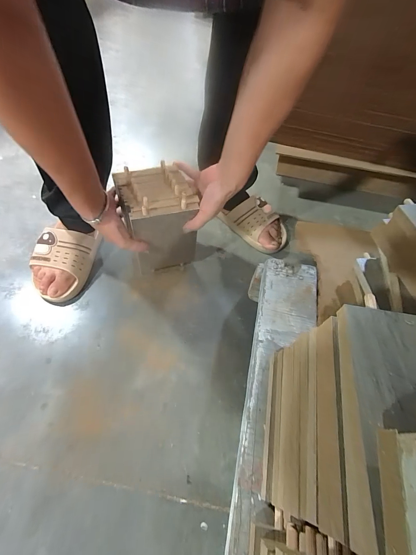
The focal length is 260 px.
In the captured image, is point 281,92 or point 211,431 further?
point 211,431

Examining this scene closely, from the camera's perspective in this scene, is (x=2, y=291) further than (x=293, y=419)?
Yes

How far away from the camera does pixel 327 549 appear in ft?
0.62

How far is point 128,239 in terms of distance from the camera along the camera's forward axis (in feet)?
1.45

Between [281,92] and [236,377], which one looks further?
[236,377]

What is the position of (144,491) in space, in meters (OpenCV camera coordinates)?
(-0.089, 0.301, 0.372)

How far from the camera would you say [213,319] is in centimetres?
52.9

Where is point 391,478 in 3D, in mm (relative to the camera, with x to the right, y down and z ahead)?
(93, 102, 133)

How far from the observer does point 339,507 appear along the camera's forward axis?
0.17 meters

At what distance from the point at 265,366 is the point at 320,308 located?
0.14 m

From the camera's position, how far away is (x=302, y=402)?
0.25 m

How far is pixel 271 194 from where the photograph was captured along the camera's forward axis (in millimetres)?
810

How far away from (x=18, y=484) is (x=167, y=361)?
25.7cm

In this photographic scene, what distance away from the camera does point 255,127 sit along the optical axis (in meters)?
0.35

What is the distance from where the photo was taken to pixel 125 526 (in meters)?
0.35

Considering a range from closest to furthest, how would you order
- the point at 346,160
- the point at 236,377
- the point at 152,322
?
the point at 236,377, the point at 152,322, the point at 346,160

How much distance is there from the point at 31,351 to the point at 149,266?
0.26 metres

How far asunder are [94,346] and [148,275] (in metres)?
0.17

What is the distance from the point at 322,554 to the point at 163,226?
42.7cm

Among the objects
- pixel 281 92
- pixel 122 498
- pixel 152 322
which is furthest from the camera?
pixel 152 322

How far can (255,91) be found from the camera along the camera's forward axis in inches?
12.46

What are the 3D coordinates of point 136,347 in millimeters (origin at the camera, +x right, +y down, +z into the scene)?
(-133, 129, 490)

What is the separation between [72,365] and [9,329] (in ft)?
0.47
